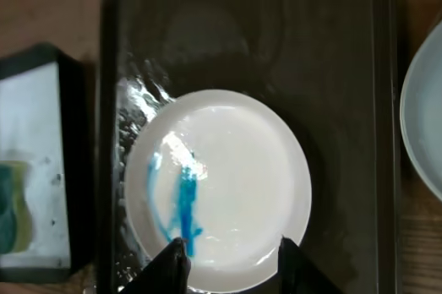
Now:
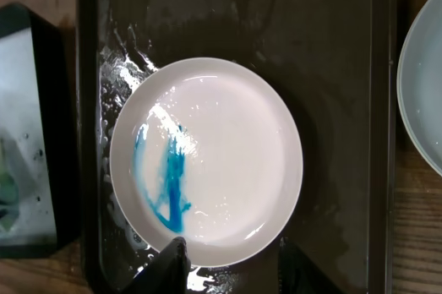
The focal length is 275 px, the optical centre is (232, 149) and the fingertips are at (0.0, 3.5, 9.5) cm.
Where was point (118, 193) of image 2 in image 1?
[132, 216]
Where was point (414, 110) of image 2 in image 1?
[417, 139]
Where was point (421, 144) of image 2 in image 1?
[425, 171]
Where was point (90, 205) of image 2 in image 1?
[104, 229]
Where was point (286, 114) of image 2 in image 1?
[294, 143]
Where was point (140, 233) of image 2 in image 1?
[151, 256]
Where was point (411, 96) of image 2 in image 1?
[415, 127]
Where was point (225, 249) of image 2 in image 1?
[235, 275]
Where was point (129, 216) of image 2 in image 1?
[141, 239]
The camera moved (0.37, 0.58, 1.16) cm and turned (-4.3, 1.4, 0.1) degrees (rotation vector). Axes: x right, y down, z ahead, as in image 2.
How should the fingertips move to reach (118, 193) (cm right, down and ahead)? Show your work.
In image 1: (132, 216)
Lens distortion: small
With the camera's turn undone = (132, 216) rotated by (4.3, -1.4, -0.1) degrees = (126, 195)
Disparity in x = 126 - 118 = 8 px, too small to triangulate
Depth: about 27.7 cm
Right of the camera = (x - centre x) * depth / focal length = (118 - 232) * 27.7 / 275 = -11.5 cm
Down from the camera = (y - centre y) * depth / focal length = (193 - 149) * 27.7 / 275 = 4.4 cm
From the fingertips = (right, down, depth) - fingertips = (-11.5, 4.4, 27.7) - (0.0, 3.5, 9.5) = (-11.5, 0.9, 18.2) cm
Would closing now pinch that exact spot? no
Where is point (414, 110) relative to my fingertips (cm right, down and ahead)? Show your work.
In image 1: (417, 139)
Lens distortion: small
With the camera's turn undone = (417, 139) rotated by (4.3, -1.4, -0.1) degrees = (408, 118)
Disparity in y = 118 - 110 = 8 px, too small to triangulate
Depth: about 20.1 cm
Right of the camera: about 13.5 cm
Down from the camera: about -2.9 cm
From the fingertips = (right, down, depth) - fingertips = (13.5, -2.9, 20.1) - (0.0, 3.5, 9.5) = (13.5, -6.4, 10.6) cm
Would closing now pinch that exact spot? no
